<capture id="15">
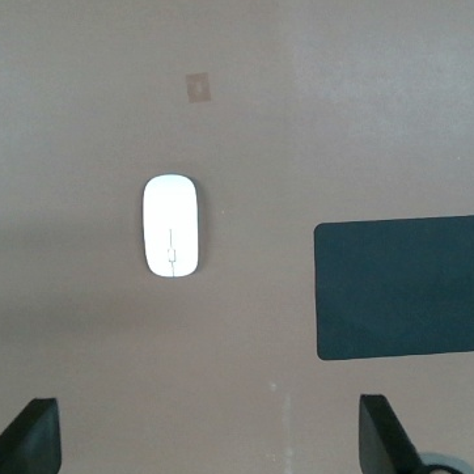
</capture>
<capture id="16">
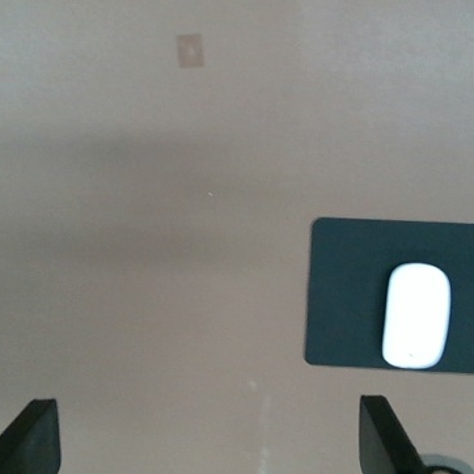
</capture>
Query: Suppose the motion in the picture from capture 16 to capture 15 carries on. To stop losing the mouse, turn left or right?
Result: left
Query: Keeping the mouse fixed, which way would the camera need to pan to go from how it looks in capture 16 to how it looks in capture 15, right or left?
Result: right
